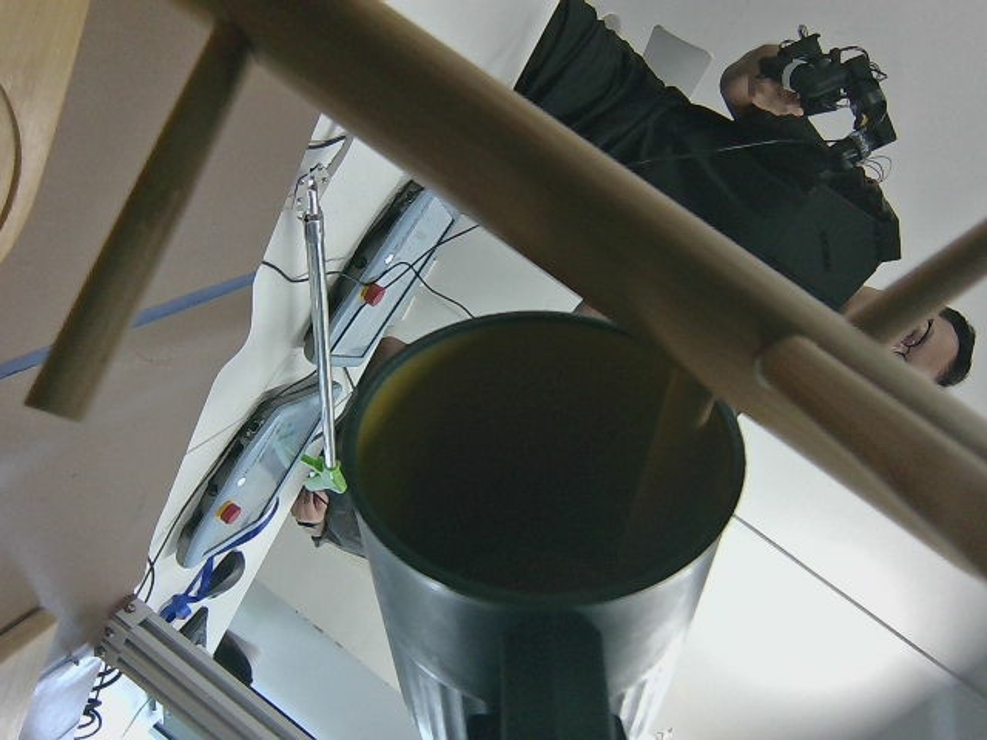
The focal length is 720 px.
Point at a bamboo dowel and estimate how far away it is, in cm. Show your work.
Pixel: (90, 335)
Edge pixels: (52, 413), (241, 35)
Span in the image = √((241 − 52)² + (413 − 35)²) = 423 px
Real span ≈ 7.6 cm
Distance from the camera = focal length × real span / span in the image = 720 × 7.6 / 423 = 12.9 cm
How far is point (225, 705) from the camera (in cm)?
62.7
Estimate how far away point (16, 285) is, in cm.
29.4
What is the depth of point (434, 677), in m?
0.138
